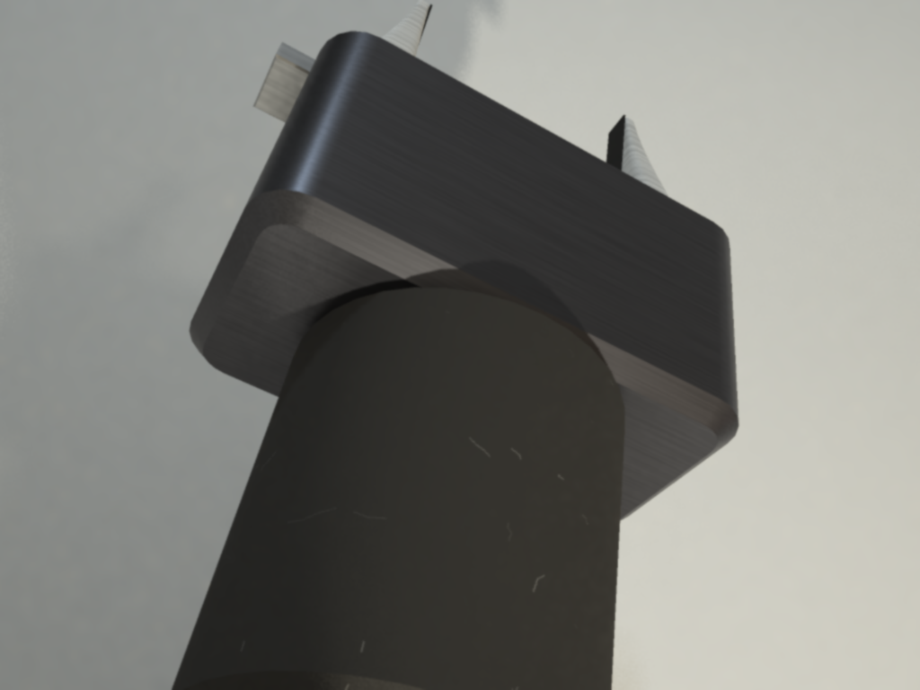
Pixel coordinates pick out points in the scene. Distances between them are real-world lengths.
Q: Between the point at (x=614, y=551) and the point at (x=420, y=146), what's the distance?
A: Somewhere around 8 cm.
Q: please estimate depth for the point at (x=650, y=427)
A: 19 cm.
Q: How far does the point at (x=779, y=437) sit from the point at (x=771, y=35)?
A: Straight line: 27 cm.
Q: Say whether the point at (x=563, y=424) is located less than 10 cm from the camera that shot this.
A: No.
